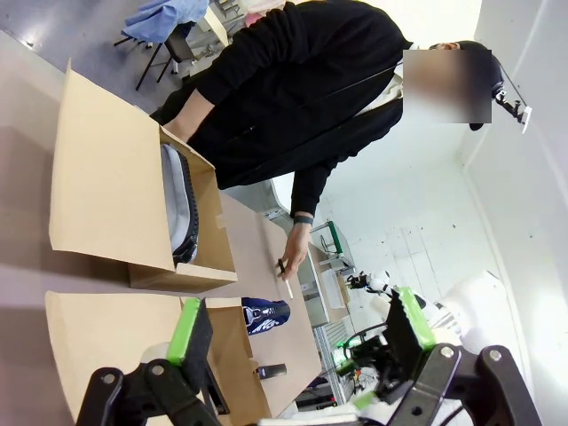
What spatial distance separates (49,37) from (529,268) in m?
4.185

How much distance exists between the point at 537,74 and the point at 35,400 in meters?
3.056

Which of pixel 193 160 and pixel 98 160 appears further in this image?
pixel 193 160

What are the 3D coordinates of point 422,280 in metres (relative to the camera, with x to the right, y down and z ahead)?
(1.521, 0.685, 3.288)

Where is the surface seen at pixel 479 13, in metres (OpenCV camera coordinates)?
(1.799, -1.874, 2.138)

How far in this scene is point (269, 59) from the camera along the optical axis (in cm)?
64.1

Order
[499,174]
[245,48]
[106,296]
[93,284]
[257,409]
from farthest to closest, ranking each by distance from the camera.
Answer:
[499,174], [245,48], [257,409], [93,284], [106,296]

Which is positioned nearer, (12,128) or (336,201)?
(12,128)

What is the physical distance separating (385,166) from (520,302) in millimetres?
2206

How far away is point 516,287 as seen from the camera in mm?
2770

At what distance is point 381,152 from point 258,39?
3.055m

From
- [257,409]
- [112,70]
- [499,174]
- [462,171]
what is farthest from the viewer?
[462,171]

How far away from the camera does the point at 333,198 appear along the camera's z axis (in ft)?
13.149

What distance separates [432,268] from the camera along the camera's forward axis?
3.286 metres

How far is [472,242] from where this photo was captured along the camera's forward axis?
3.217 metres

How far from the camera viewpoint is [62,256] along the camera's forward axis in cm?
32.5

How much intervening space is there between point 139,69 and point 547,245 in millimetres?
3681

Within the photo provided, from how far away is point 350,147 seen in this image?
2.900 feet

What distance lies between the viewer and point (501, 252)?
9.837ft

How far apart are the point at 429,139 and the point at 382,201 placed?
933mm

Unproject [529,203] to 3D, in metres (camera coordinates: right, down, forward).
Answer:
(2.287, -0.131, 2.389)

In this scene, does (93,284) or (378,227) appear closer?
(93,284)

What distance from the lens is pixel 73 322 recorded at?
0.716 feet
